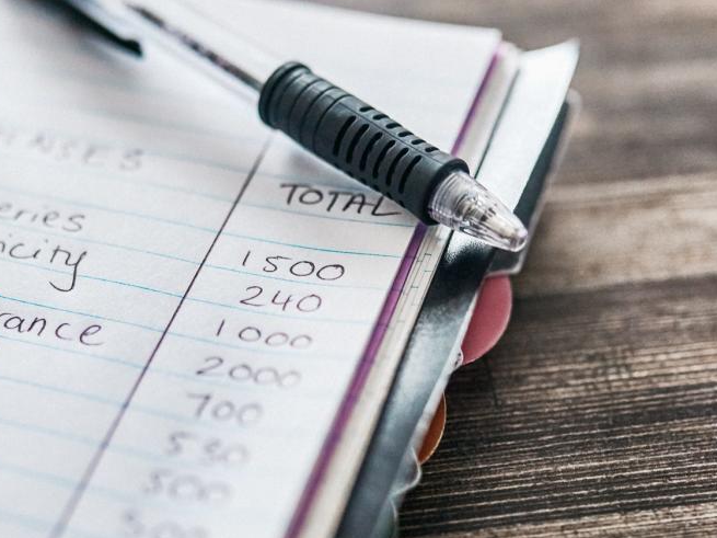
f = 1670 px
From the look of it, the pen tip at (477, 213) is two hundred fifty-eight millimetres from the camera.
From the look of it, the point at (606, 432) is two hundred fifty-eight millimetres from the camera.
From the look of it, the pen barrel is two hundred seventy millimetres from the camera.
From the look of it, the point at (448, 439) is two hundred fifty-nine millimetres from the camera.
From the look of it, the point at (128, 332) is two hundred fifty-four millimetres from the camera.
